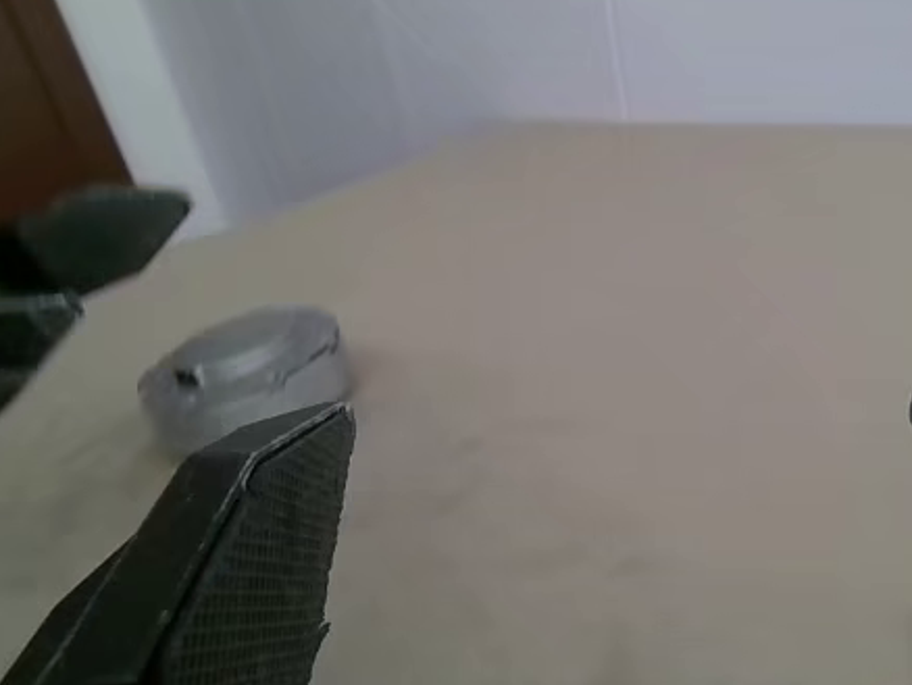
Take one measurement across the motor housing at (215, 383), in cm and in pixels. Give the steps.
True span ~ 8.9 cm
Opposite edges: (144, 409), (343, 339)
Apparent span = sqrt((343 - 144)**2 + (409 - 339)**2) = 211 px
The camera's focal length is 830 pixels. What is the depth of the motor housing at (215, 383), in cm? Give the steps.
Depth = focal length * true span / apparent span = 830 * 8.9 / 211 = 35.0 cm
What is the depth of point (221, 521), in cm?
7.0
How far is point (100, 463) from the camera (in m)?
0.356
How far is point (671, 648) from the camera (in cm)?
21.1
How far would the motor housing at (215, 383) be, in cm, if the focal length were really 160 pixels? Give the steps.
Depth = focal length * true span / apparent span = 160 * 8.9 / 211 = 6.7 cm
